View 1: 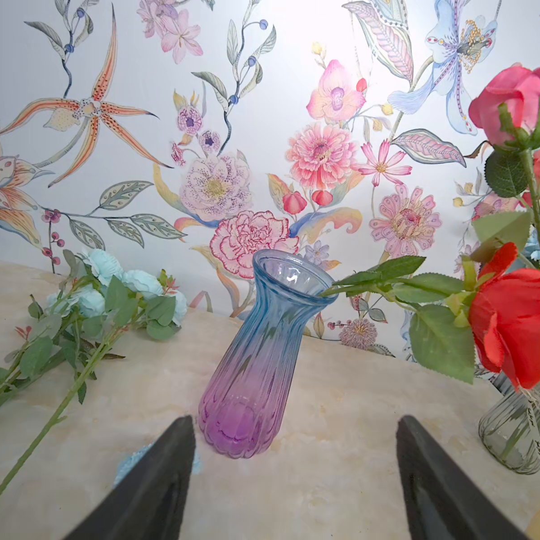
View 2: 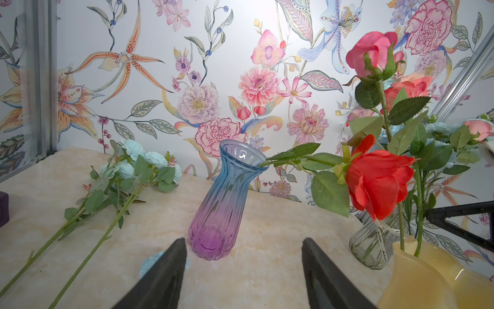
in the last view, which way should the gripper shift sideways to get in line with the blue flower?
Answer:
left
